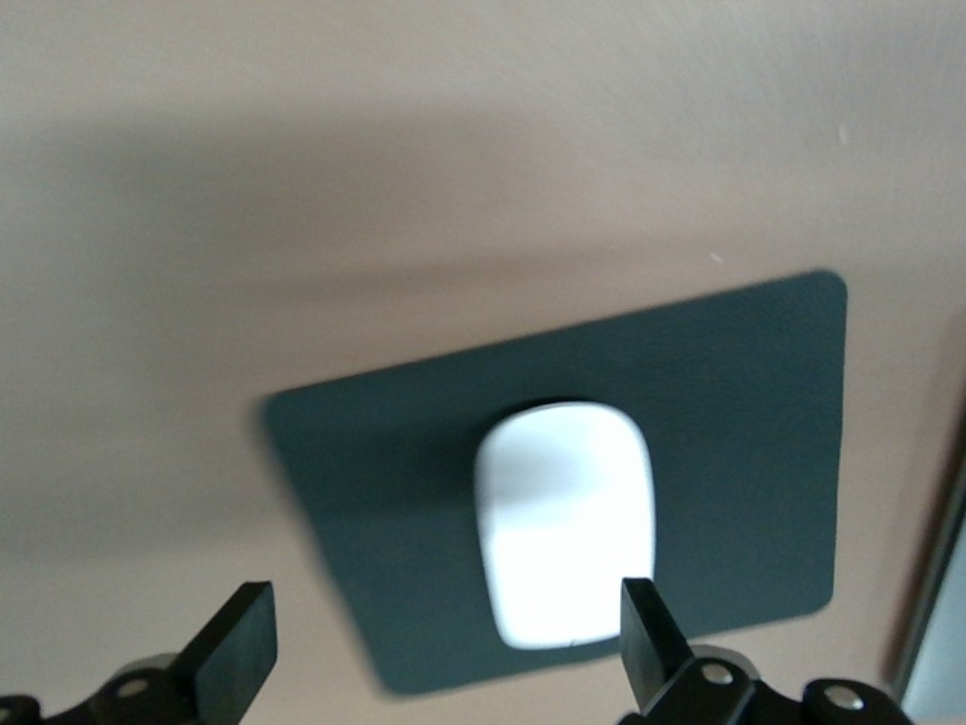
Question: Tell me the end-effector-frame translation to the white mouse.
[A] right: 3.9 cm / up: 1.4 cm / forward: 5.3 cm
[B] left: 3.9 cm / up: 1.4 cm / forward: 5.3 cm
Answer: [A]

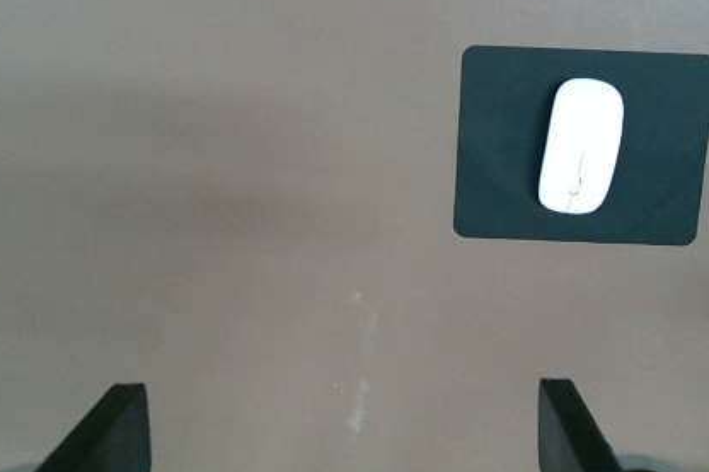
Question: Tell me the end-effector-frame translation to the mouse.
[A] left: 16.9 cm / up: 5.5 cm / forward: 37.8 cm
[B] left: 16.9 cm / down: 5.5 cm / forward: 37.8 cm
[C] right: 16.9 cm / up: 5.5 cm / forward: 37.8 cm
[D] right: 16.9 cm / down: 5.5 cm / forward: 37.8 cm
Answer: [C]

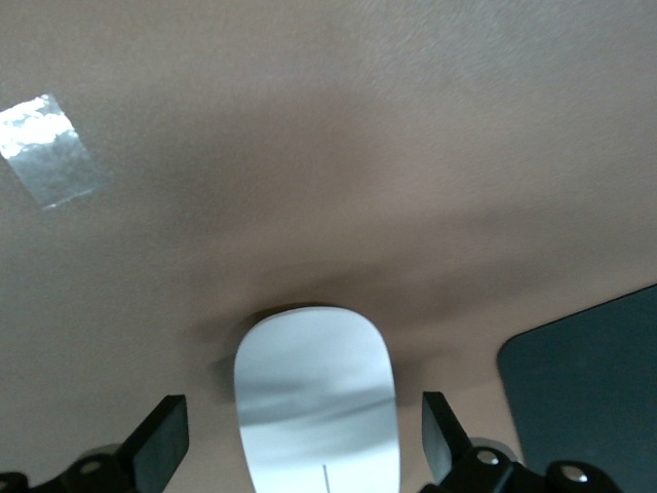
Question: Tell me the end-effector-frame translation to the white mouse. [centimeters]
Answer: Right: 0.4 cm / up: 1.4 cm / back: 1.6 cm

